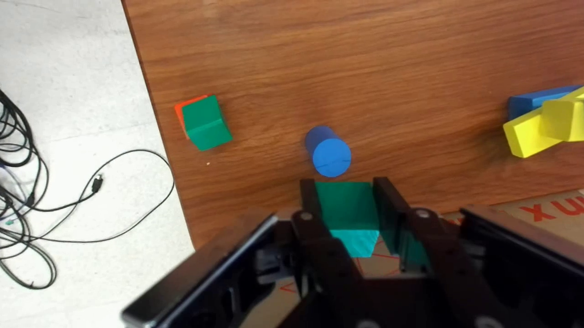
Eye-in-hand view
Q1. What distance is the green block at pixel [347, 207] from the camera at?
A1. About 158 millimeters

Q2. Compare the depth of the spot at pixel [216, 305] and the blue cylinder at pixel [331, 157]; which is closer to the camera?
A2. The spot at pixel [216, 305]

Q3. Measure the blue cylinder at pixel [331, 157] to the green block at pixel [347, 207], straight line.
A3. About 90 millimeters

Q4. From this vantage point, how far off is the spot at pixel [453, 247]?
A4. About 101 millimeters

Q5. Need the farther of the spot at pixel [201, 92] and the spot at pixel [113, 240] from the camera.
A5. The spot at pixel [113, 240]

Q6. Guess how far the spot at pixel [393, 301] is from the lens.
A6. About 86 millimeters

